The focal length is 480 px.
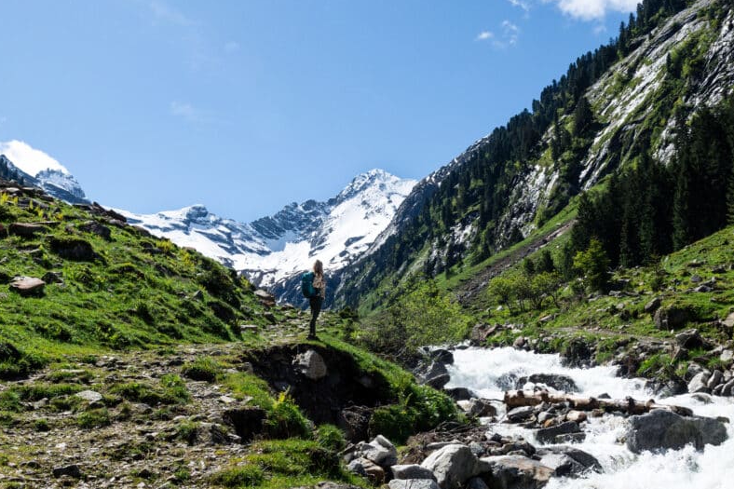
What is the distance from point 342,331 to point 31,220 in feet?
79.2

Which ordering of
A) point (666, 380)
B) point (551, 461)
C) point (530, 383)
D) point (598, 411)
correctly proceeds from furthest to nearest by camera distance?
point (530, 383) > point (666, 380) > point (598, 411) > point (551, 461)

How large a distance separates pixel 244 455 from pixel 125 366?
266 inches

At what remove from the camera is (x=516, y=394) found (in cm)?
2886

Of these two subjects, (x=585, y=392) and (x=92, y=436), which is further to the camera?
(x=585, y=392)

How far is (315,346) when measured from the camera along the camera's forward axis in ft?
68.8

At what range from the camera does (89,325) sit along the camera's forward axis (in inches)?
717

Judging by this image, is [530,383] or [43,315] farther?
[530,383]

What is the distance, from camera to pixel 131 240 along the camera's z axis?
3348 cm

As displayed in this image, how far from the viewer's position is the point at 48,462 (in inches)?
366

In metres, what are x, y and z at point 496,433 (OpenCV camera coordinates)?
(5.46, 8.13, 20.77)

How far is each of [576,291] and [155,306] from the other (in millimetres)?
63623

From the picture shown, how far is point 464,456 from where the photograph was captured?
558 inches

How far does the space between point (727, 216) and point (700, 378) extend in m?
52.8

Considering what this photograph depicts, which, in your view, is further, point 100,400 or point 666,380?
point 666,380

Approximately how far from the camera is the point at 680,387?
29041 mm

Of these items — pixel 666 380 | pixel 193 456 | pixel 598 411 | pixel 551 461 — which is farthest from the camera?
pixel 666 380

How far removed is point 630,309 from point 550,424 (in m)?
28.7

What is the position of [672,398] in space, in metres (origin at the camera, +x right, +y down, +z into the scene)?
(16.72, 8.52, 27.55)

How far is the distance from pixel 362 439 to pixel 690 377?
21.9 m

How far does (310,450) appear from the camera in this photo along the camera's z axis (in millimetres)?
11895

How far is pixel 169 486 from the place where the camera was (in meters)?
9.38

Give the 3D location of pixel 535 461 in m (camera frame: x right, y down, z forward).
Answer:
(5.64, 7.37, 16.47)
